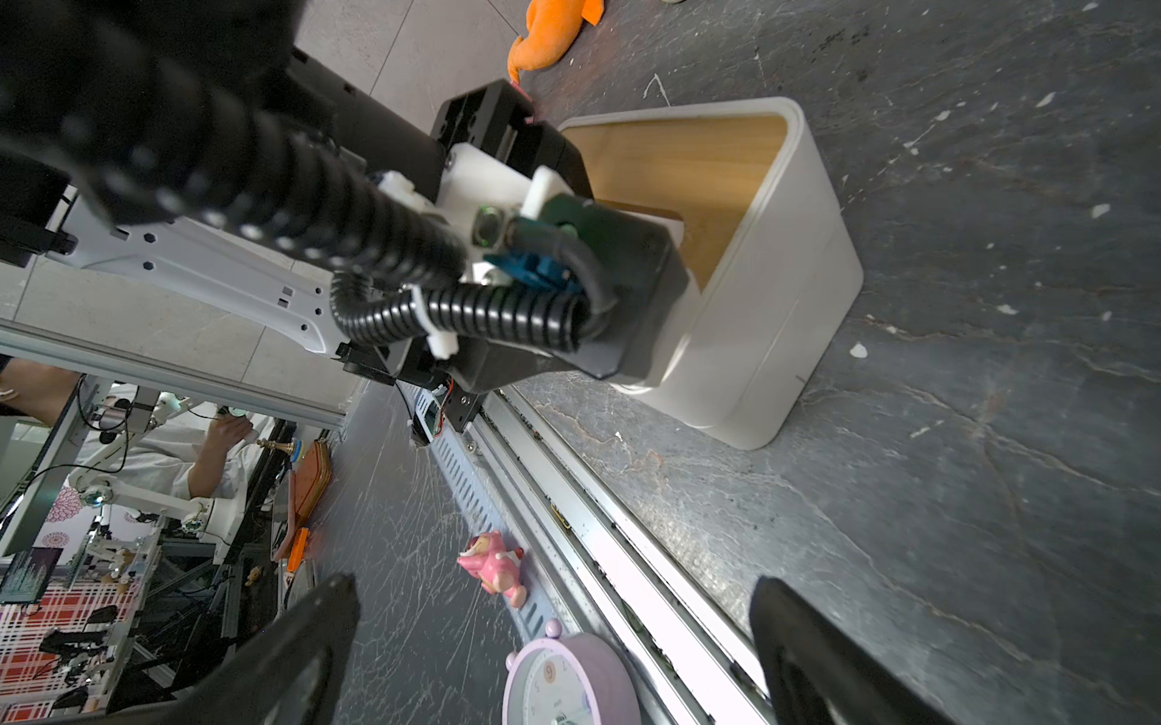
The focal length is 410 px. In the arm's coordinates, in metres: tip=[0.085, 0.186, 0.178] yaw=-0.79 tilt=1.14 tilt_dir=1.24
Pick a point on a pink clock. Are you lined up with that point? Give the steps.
Pink clock: at (570, 686)
Going straight down, the gripper lands at: (794, 599)
Gap right in the image ≈ -0.126 m
Gap up in the image ≈ -0.044 m
Image right, in the arm's axes = (cos(yaw), sin(yaw)) = (cos(-0.79), sin(-0.79)) = (0.704, -0.710)
Image up, in the arm's axes = (-sin(yaw), cos(yaw)) = (0.710, 0.704)
Move = gap right × image right + gap up × image up = -0.126 × (0.704, -0.710) + (-0.044) × (0.710, 0.704) = (-0.120, 0.058) m
Target = tip + move = (0.085, 0.186) + (-0.120, 0.058) = (-0.035, 0.244) m
Length of the move = √((-0.120)² + 0.058²) = 0.133 m
Lined up (within 0.02 m)? 0.133 ≥ 0.02, so no
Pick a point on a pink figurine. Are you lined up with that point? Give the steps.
Pink figurine: at (490, 562)
Going straight down, the gripper lands at: (794, 599)
Gap right in the image ≈ -0.206 m
Gap up in the image ≈ 0.021 m
Image right, in the arm's axes = (cos(yaw), sin(yaw)) = (cos(-0.79), sin(-0.79)) = (0.704, -0.710)
Image up, in the arm's axes = (-sin(yaw), cos(yaw)) = (0.710, 0.704)
Move = gap right × image right + gap up × image up = -0.206 × (0.704, -0.710) + 0.021 × (0.710, 0.704) = (-0.130, 0.161) m
Target = tip + move = (0.085, 0.186) + (-0.130, 0.161) = (-0.045, 0.347) m
Length of the move = √((-0.130)² + 0.161²) = 0.207 m
Lined up (within 0.02 m)? 0.207 ≥ 0.02, so no
